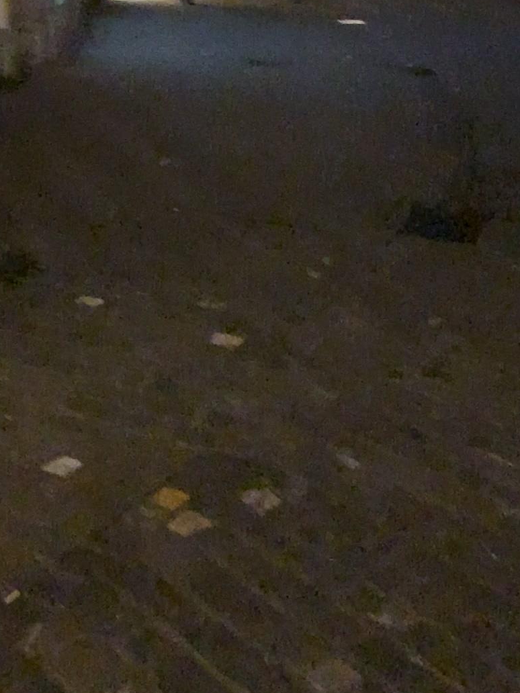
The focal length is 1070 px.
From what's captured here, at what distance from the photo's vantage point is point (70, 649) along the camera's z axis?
2024 mm

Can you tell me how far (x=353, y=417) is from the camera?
3083 millimetres

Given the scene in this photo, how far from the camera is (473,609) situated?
222cm

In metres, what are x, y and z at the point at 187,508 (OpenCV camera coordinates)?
(-0.17, 0.38, 2.54)

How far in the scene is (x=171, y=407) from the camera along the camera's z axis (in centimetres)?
309

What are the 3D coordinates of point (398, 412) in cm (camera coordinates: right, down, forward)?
(40, 19, 313)

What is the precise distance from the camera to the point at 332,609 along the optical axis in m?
2.19

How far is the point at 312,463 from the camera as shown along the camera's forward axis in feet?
9.19

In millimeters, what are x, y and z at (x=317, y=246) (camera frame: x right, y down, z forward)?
(259, -449, 4789)

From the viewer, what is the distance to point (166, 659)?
6.60 ft

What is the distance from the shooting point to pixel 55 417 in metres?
2.98

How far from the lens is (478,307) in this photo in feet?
13.3
